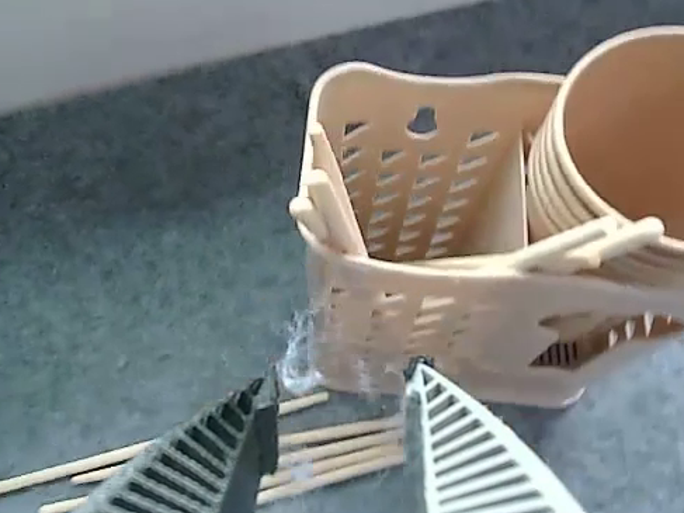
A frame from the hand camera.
Query: What distance is point <353, 243> from the camera at?
Result: approx. 18.2 cm
Query: What distance is point <45, 79> from the camera at?
Result: approx. 38.9 cm
Query: What distance is point <31, 375> from the camera at?
Result: approx. 32.1 cm
Query: What distance is point <363, 259> from the camera at?
Result: approx. 18.5 cm
Query: What distance is point <351, 366> from the camera at?
Result: approx. 27.7 cm
Query: What distance is point <2, 293> from the camera at?
Result: approx. 34.1 cm
Query: how far between point <45, 79> and point <351, 366>
Result: approx. 26.8 cm
